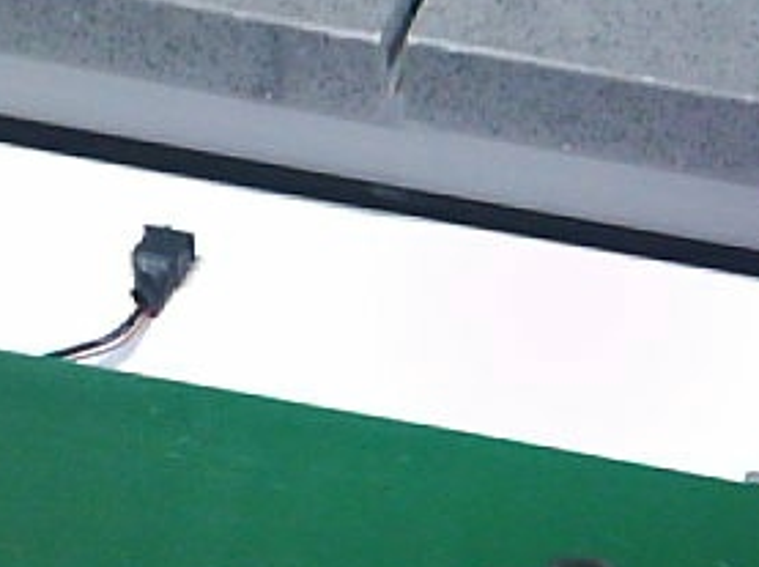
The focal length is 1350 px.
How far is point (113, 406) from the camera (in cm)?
40.8
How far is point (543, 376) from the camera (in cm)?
53.4
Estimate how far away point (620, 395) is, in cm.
52.9
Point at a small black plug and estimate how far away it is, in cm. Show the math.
Pixel: (163, 258)
Edge pixels: (137, 303), (178, 231)
Apparent size = √((178 - 137)² + (303 - 231)²) = 83 px
Real size ≈ 3.5 cm
Depth = focal length · real size / apparent size = 1350 · 3.5 / 83 = 56.9 cm
